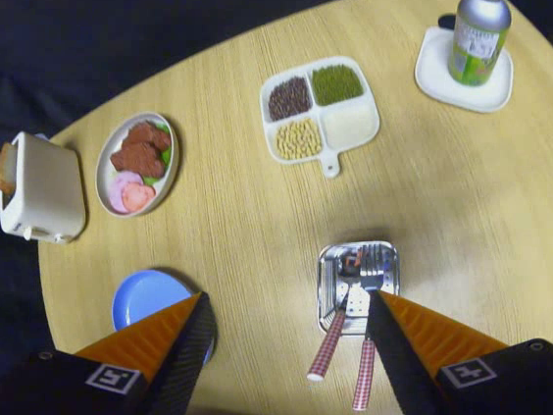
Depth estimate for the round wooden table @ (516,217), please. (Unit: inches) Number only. 12.4
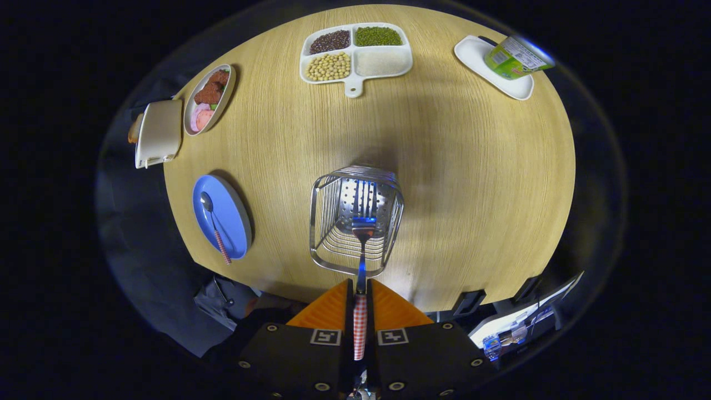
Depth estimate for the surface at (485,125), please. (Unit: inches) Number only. 7.0
